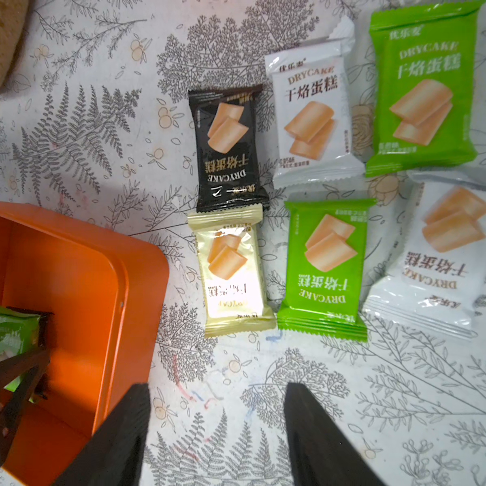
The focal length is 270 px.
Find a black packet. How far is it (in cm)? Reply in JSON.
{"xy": [230, 183], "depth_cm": 18.7}
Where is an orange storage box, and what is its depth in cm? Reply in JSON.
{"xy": [24, 257], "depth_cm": 27.3}
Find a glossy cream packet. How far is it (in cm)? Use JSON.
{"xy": [224, 230], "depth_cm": 18.5}
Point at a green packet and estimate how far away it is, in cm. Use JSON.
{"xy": [424, 36], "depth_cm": 14.7}
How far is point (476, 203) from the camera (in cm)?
14.1
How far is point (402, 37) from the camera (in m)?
0.150
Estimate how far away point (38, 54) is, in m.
0.259
